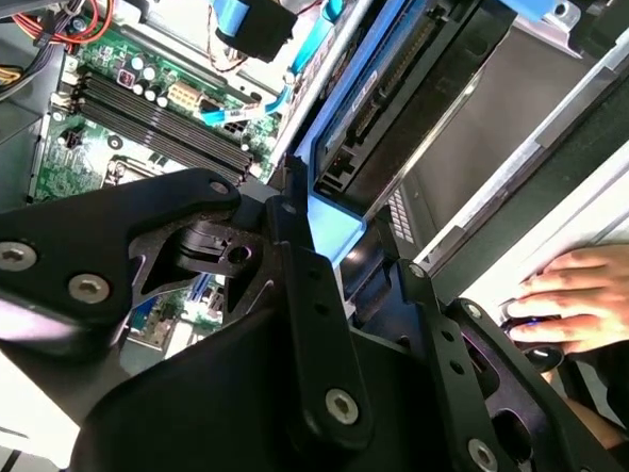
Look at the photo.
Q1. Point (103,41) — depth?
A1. The camera is separated from point (103,41) by 0.284 meters.

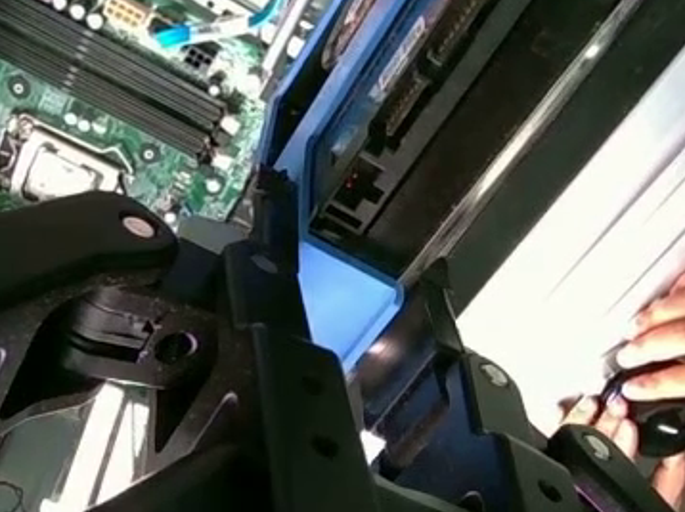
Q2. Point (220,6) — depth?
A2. The camera is separated from point (220,6) by 0.390 meters.

